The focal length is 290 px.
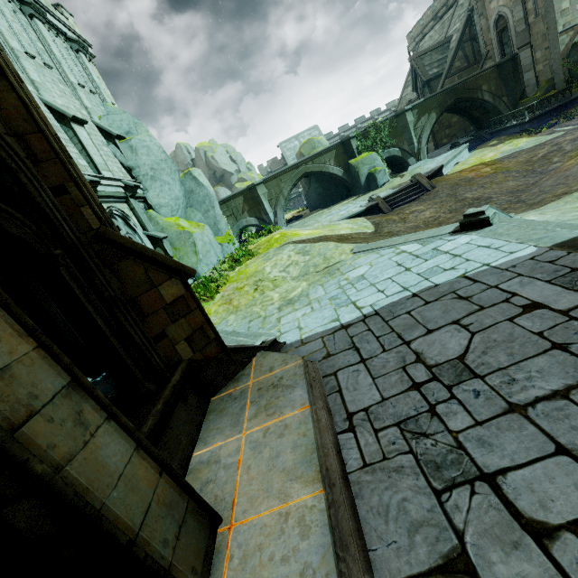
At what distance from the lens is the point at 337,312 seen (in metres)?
6.50

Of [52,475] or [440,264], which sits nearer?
[52,475]

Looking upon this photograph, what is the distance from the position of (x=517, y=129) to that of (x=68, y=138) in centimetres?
3053

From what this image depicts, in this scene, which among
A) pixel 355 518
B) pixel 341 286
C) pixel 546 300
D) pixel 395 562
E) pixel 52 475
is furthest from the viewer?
pixel 341 286

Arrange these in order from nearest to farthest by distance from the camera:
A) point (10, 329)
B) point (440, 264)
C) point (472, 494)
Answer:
point (10, 329)
point (472, 494)
point (440, 264)

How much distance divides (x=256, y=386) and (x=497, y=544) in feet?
10.8

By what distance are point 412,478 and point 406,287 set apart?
4089 mm

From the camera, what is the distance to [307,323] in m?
6.63

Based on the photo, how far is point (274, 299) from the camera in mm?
9391

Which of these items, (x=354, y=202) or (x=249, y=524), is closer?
(x=249, y=524)

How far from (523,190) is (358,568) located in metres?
15.4

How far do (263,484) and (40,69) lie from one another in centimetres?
1744

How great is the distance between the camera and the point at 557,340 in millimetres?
3307

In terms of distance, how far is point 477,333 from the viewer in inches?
157

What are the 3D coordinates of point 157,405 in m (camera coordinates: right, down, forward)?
(-1.63, 1.44, 3.59)

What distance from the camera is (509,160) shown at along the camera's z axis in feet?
58.5

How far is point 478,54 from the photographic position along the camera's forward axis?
31.1m

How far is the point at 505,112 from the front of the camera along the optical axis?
2562cm

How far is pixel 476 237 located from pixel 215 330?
248 inches

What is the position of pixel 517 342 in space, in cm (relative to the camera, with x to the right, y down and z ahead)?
(279, 66, 354)

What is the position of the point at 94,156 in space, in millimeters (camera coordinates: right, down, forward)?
(-7839, -5329, 11641)

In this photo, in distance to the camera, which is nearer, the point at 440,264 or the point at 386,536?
the point at 386,536

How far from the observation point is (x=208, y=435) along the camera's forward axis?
4.05m
